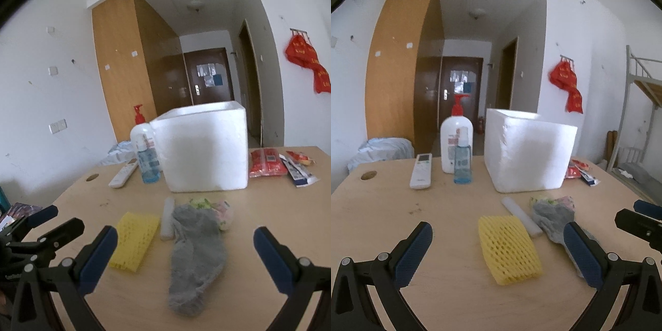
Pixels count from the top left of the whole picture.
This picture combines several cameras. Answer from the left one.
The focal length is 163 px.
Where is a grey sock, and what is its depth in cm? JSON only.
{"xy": [197, 254], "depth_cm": 20.4}
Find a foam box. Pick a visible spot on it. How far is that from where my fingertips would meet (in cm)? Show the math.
Where the fingertips would meet: pixel (186, 225), depth ≈ 12.9 cm
Foam box: pixel (206, 151), depth ≈ 29.0 cm
Forward = object depth − fingertip depth = 29.0 − 12.9 = 16.1 cm
Right of the fingertips ≈ 3.7 cm
Down from the fingertips ≈ -8.9 cm
Total distance = √(forward² + right² + down²) = √(16.1² + 3.7² + (-8.9)²) = 18.8 cm
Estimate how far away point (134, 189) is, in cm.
40.8
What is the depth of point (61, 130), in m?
1.03
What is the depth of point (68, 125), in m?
1.09
